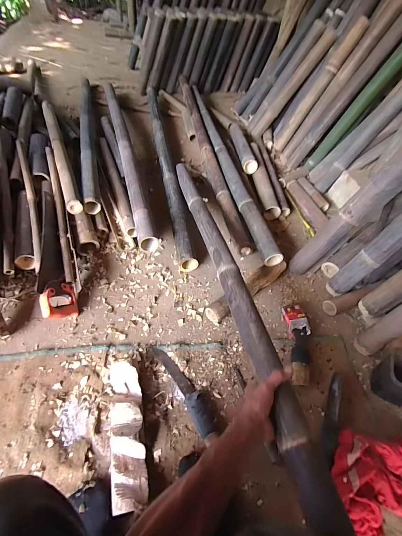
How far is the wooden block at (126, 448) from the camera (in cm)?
62.3
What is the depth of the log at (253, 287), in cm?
91.7
